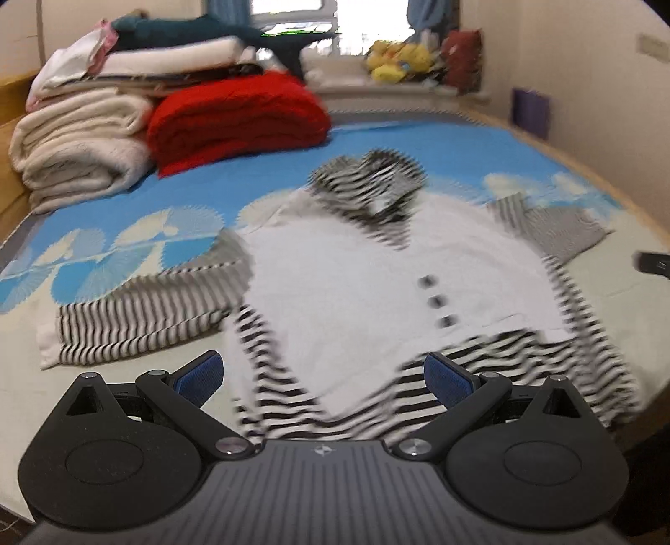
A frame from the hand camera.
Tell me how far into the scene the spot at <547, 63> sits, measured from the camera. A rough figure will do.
1023 millimeters
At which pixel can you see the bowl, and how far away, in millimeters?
I'd need a view that shows the bowl, and this one doesn't.
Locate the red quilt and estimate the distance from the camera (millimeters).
<235, 117>, 843 millimeters
